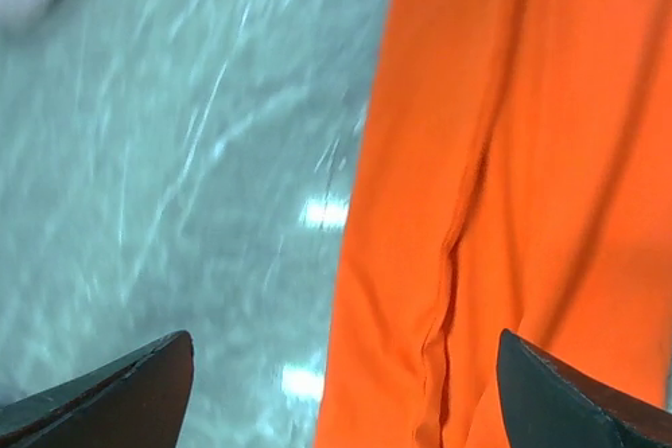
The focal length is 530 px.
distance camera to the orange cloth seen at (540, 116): 0.31 meters.
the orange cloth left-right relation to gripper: Right.
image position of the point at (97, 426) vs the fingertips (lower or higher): Lower.
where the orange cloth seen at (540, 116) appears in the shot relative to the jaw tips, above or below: Above.
